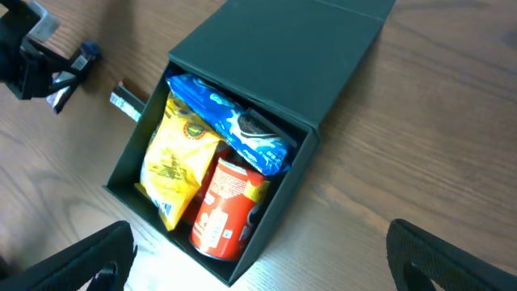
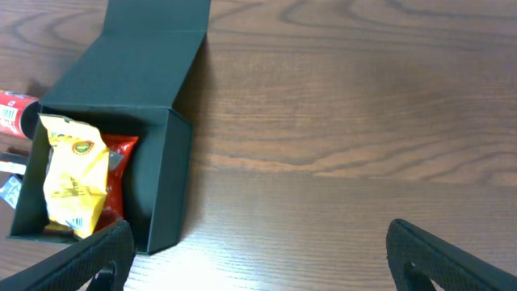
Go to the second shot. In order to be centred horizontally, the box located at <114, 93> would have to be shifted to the right.
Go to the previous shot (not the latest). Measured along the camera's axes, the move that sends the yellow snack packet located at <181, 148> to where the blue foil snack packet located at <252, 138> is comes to 3 inches right, 0 inches up and 1 inch back.
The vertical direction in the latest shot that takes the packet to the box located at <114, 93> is up.
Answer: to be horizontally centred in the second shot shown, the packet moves right.
